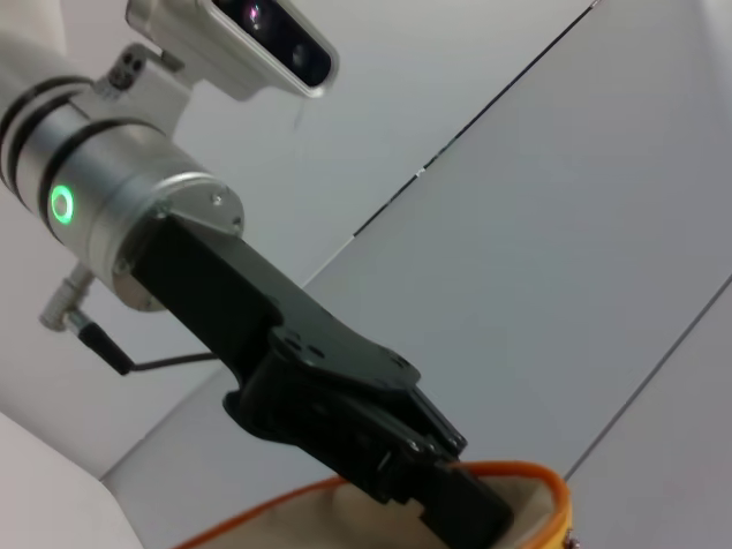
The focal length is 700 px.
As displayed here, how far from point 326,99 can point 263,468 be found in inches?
15.82

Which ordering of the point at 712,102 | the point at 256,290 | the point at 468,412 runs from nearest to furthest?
the point at 256,290 < the point at 468,412 < the point at 712,102

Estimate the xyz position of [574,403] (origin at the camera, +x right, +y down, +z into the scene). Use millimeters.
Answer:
(179, 111, 601)

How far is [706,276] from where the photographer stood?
0.62 m

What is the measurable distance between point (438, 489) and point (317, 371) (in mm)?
38

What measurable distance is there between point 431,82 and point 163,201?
70.6cm

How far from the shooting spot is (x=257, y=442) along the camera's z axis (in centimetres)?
72.6

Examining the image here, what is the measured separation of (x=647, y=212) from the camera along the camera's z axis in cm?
69.5

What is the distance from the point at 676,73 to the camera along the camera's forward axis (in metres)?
0.80

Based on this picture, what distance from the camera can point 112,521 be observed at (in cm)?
69.0

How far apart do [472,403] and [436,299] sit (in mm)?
138

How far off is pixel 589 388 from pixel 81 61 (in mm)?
531

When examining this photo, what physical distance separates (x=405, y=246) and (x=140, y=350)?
1.038ft

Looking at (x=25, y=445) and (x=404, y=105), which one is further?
(x=404, y=105)

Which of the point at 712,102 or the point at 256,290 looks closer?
the point at 256,290

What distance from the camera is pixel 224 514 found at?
0.69 m

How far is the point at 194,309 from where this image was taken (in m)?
0.18

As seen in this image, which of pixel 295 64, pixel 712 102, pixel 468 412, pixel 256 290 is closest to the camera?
pixel 256 290

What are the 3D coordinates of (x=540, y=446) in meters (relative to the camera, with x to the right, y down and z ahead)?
(0.147, 0.145, 0.589)

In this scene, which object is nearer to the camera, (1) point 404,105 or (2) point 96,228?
(2) point 96,228

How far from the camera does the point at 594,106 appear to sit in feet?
2.71

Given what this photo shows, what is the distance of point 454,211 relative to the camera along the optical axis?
0.82 metres

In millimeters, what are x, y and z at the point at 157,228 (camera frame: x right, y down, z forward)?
(-57, -12, 193)
